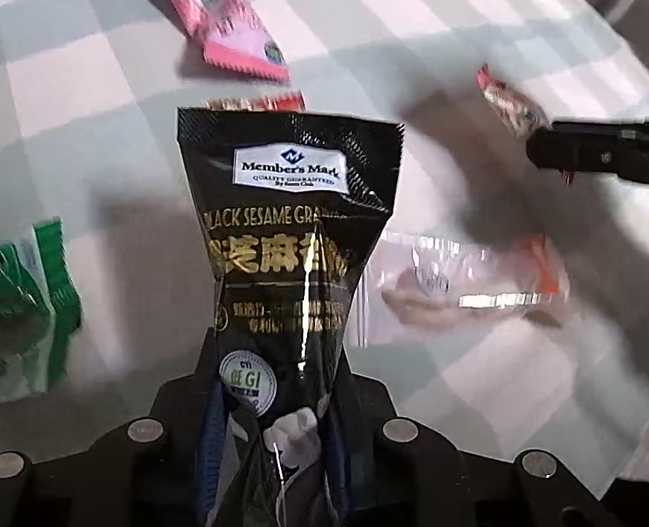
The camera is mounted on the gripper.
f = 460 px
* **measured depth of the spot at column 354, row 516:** 0.067 metres
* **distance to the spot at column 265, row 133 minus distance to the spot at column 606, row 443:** -0.122 metres
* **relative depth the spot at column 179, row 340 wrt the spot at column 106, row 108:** -0.033 metres
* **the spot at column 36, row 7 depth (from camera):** 0.207 metres
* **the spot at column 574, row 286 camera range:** 0.245 metres
